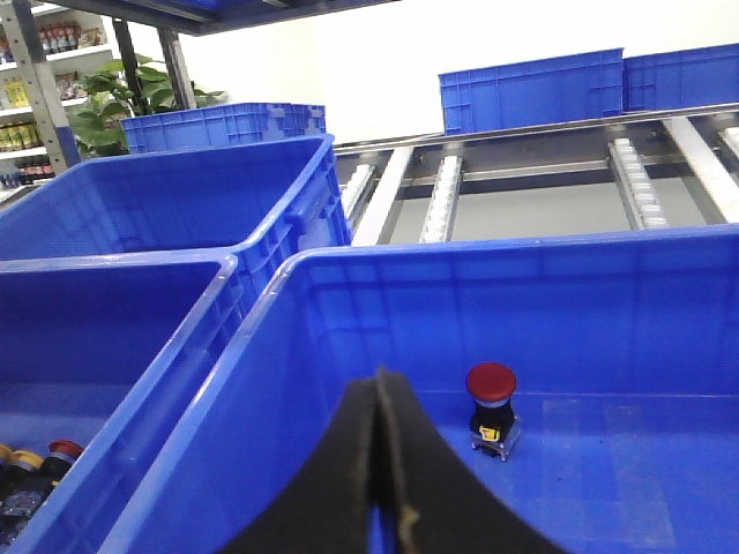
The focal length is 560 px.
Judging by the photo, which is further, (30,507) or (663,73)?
(663,73)

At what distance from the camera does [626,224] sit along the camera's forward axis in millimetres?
868

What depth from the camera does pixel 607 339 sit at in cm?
46.4

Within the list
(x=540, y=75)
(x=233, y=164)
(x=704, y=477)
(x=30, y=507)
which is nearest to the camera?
(x=704, y=477)

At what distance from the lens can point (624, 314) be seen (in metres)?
0.45

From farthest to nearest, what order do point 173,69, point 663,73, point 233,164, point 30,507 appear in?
point 173,69 → point 663,73 → point 233,164 → point 30,507

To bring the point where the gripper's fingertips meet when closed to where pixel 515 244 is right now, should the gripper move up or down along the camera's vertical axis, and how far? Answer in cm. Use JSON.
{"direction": "up", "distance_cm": 4.8}

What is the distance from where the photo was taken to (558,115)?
1.33 m

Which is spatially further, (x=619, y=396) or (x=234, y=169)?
(x=234, y=169)

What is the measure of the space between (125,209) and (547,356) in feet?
2.30

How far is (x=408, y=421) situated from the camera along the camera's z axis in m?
0.09

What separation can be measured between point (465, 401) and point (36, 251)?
2.138 ft

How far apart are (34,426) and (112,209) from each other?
409 mm

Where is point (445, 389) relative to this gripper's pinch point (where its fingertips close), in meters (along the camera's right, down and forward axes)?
(0.066, 0.085, 0.415)

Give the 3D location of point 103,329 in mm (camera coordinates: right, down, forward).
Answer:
(-279, 67, 589)

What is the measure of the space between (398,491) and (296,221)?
0.55 meters

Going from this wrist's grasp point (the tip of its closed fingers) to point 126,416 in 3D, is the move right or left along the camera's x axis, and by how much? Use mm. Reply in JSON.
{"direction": "left", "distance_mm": 153}

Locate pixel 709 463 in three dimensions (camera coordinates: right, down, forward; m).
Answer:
(0.249, 0.147, 0.424)

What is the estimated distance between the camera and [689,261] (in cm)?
41.4

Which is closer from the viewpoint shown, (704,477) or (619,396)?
(704,477)

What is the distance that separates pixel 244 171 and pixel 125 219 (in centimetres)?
23.8

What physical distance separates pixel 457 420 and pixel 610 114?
1047 mm

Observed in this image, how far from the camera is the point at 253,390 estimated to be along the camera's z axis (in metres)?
0.40

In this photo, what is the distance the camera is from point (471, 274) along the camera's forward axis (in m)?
0.46

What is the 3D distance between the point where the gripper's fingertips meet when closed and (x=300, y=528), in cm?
5.2

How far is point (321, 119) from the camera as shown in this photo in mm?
1869

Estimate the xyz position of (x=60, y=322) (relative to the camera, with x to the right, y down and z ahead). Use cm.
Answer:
(-32.8, 6.0, 59.8)
